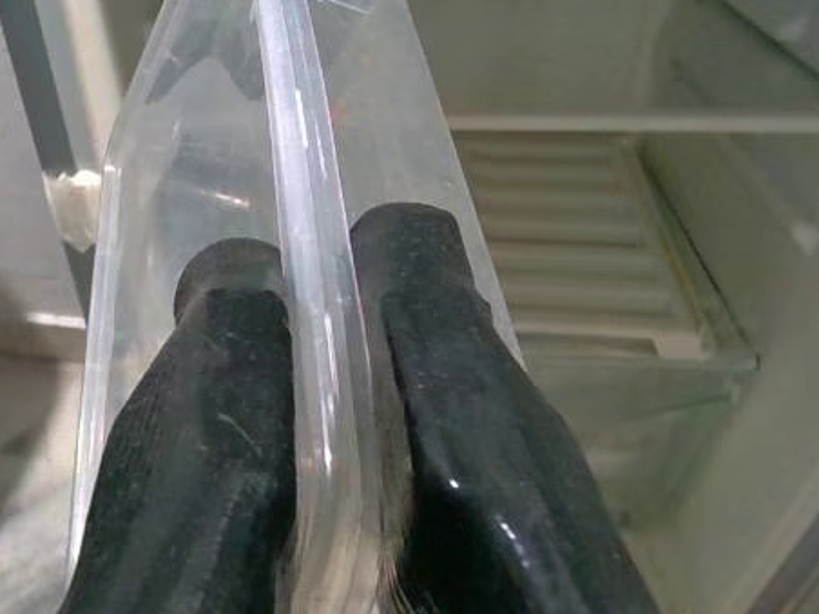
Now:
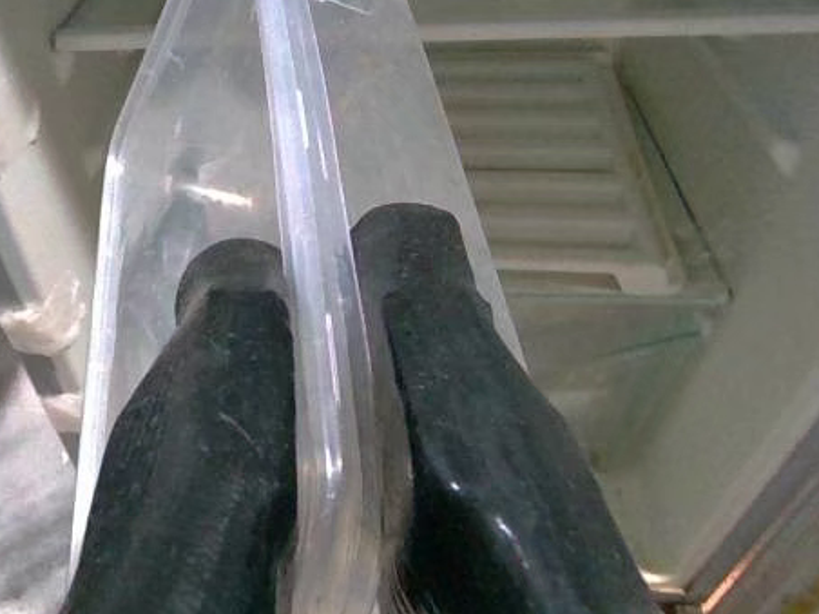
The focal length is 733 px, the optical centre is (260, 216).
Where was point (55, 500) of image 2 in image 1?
hidden
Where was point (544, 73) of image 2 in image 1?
[574, 155]
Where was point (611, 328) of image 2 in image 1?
[647, 391]
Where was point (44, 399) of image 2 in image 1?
hidden
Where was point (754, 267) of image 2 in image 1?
[779, 337]
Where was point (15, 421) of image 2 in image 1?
[43, 474]
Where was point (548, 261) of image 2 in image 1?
[590, 327]
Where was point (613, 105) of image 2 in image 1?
[639, 187]
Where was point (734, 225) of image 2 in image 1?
[759, 298]
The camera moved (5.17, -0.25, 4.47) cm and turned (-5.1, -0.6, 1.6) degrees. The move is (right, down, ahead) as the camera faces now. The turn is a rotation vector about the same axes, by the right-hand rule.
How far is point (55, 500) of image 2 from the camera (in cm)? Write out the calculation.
Same point in image 1: hidden, so can't triangulate
Estimated depth ≈ 86.5 cm
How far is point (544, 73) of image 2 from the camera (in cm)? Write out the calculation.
Same point in image 1: (574, 155)
Lens distortion: small
Without the rotation = (574, 155) rotated by (5.1, 0.6, -1.6) degrees = (584, 79)
Shift in x = 584 - 544 = 40 px
Pixels from centre = 584 - 260 = 324 px
Depth = (focal length · move right - pixels from centre · move ahead) / shift = (733 · 5.17 - 324 · 4.47) / 40 = (3789.61 - 1448.28) / 40 = 2341.33 / 40 = 58.5 cm
